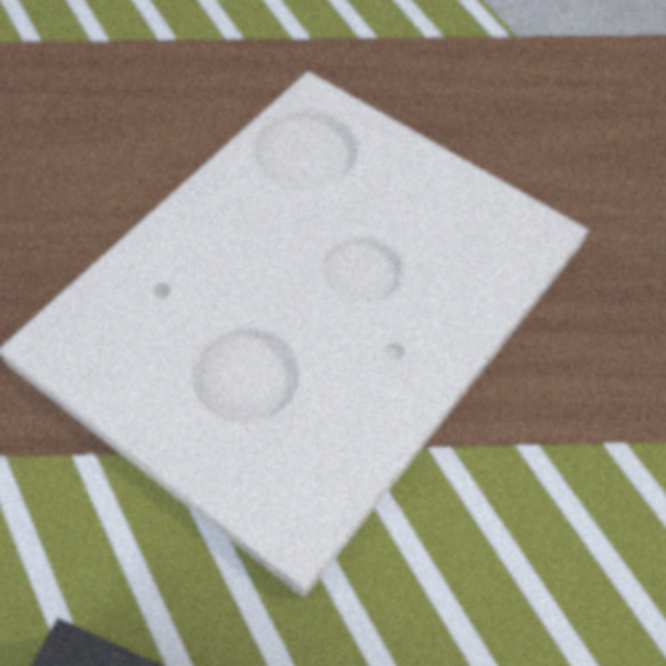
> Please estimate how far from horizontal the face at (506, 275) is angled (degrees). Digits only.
0
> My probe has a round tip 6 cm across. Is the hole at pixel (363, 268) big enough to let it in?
no
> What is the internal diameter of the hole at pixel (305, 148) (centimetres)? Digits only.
4
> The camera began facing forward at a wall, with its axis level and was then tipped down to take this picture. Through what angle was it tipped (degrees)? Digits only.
58
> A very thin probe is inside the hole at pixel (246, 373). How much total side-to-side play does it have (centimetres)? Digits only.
4
